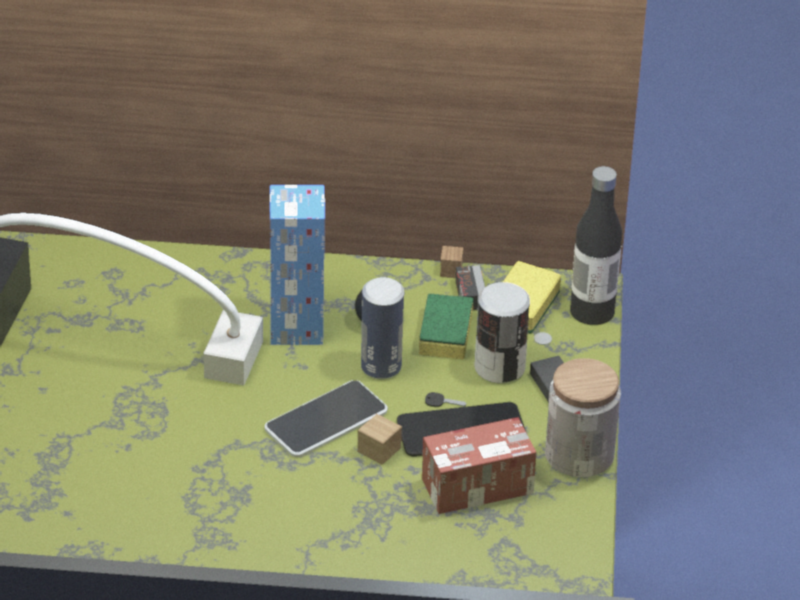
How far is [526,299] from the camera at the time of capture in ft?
12.534

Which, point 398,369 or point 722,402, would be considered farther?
point 722,402

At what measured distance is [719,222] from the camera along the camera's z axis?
18.082 feet

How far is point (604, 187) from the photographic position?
12.600ft

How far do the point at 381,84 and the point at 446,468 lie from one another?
81.7cm

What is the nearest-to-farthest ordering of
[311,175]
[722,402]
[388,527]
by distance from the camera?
1. [388,527]
2. [311,175]
3. [722,402]

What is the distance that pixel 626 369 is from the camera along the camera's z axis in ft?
17.045

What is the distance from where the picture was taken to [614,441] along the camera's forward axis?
12.267ft

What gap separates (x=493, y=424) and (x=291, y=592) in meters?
0.544

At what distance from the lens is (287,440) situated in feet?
12.387

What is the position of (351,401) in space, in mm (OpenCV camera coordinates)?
(-62, 130, 3834)

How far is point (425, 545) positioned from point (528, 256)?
906mm

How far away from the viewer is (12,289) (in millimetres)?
3912

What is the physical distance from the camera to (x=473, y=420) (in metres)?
3.813

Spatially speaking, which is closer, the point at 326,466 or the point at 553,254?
the point at 326,466

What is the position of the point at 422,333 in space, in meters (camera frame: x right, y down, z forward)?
(0.029, 0.044, 3.905)

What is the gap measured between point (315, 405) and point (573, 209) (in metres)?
0.731
